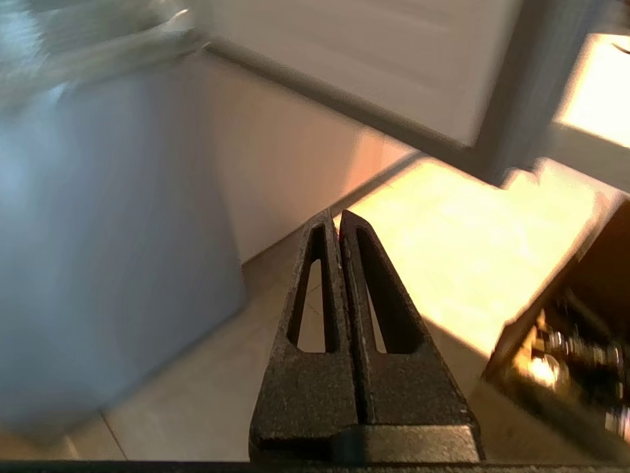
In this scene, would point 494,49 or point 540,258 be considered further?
point 540,258

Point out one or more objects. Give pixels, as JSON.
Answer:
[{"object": "cardboard box", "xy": [623, 323]}]

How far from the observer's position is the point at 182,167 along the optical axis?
32.24 inches

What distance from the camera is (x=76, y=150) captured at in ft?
2.140

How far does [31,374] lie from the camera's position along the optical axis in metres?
0.794

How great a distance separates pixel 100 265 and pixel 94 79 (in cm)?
34.0

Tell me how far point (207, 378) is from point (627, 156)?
103.8 cm

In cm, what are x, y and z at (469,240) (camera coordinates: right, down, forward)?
(54.0, 1.3, 149.6)

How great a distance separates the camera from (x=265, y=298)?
1319 millimetres

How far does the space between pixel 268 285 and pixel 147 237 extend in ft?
1.879

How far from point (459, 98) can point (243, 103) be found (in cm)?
61.4

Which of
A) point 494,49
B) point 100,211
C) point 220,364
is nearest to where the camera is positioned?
point 494,49

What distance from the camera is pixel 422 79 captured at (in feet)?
1.280

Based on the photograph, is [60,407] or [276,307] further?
[276,307]

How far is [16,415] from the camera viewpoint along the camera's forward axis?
0.816 metres

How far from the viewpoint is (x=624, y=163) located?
1.401 ft

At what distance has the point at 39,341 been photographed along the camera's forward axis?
2.524 feet

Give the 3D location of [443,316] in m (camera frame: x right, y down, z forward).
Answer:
(0.379, 0.239, 1.264)
